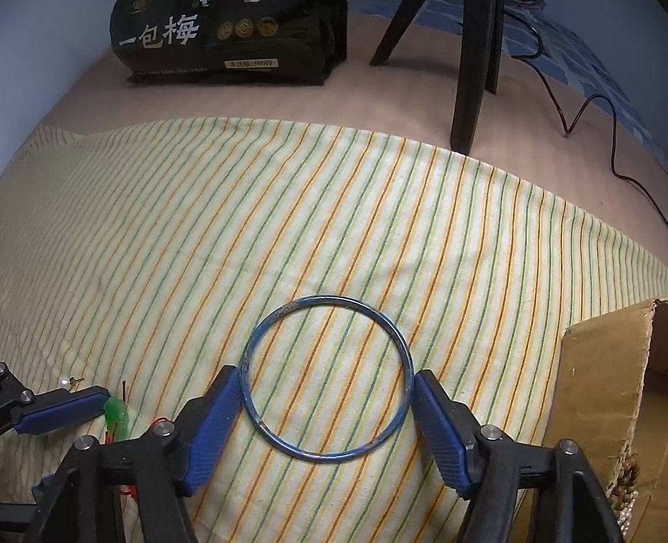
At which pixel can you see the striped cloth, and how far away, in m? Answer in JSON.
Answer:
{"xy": [273, 228], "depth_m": 0.139}

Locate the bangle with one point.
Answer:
(326,378)

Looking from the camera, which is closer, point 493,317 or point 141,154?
point 493,317

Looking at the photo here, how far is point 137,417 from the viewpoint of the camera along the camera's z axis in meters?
0.10

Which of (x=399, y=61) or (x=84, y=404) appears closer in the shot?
(x=84, y=404)

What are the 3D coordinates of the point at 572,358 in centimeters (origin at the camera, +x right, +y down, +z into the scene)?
(11.0, 3.7, 9.8)

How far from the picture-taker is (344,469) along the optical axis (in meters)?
0.10

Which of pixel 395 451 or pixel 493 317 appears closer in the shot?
pixel 395 451

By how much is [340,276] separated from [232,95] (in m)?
0.17

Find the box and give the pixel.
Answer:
(604, 391)

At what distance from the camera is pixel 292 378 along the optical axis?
0.11 m

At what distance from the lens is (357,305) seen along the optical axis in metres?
0.12

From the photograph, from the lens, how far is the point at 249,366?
4.49 inches

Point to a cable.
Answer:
(614, 141)

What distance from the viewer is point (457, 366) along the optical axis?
114mm

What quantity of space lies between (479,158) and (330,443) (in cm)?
18.5

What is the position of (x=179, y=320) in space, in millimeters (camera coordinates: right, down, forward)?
(-71, 22, 122)

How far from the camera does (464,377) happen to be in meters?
0.11

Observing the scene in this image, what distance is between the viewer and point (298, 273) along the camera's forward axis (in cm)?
13.0

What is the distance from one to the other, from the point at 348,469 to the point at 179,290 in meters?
0.11

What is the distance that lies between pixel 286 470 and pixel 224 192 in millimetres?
139
